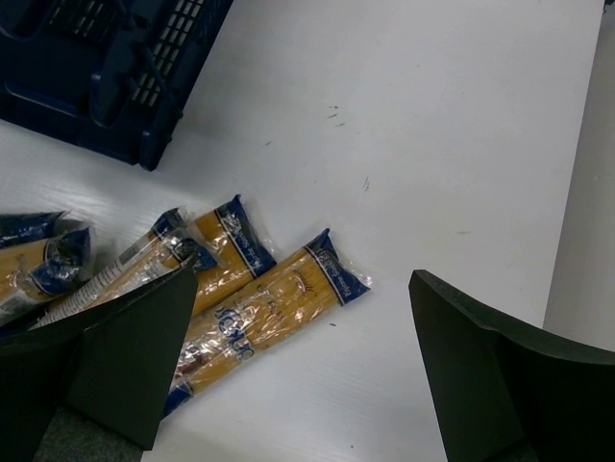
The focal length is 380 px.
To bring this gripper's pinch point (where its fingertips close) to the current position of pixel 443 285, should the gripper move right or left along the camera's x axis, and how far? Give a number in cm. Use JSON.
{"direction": "right", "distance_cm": 4.7}

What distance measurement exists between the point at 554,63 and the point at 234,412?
565 mm

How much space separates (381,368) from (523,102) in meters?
0.36

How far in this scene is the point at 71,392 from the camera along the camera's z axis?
0.08 meters

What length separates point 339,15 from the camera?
1.518ft

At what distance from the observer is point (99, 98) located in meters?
0.27

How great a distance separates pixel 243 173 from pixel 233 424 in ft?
0.84

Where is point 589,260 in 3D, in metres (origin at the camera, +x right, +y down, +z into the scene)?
(0.324, 0.038, 0.441)

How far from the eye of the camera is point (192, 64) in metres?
0.41

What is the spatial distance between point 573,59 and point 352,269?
1.329ft

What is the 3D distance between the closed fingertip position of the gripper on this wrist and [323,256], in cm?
22.2

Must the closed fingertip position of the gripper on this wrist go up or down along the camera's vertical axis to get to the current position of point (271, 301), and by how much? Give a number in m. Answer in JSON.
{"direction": "down", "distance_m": 0.051}

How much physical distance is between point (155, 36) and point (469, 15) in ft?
1.28

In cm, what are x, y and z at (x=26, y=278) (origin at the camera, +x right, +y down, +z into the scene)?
(-24.5, 4.2, 31.5)

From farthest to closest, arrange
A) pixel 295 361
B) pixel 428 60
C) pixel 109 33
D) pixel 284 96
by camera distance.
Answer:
pixel 428 60
pixel 284 96
pixel 295 361
pixel 109 33

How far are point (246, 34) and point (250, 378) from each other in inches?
15.25

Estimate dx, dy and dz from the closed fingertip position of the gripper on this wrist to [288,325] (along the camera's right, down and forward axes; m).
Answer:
(-0.020, 0.074, 0.211)

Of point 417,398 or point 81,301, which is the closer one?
point 81,301

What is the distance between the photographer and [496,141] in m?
0.45

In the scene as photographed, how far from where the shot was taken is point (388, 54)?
1.508ft

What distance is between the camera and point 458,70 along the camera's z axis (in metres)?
0.47

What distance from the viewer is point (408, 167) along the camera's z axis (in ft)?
1.43

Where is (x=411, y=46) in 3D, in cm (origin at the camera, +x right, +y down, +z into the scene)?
(11.9, -22.5, 46.5)

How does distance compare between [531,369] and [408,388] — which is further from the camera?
[408,388]

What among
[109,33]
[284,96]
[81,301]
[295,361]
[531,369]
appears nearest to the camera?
[531,369]

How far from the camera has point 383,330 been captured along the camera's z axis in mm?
398

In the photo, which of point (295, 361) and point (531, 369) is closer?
point (531, 369)
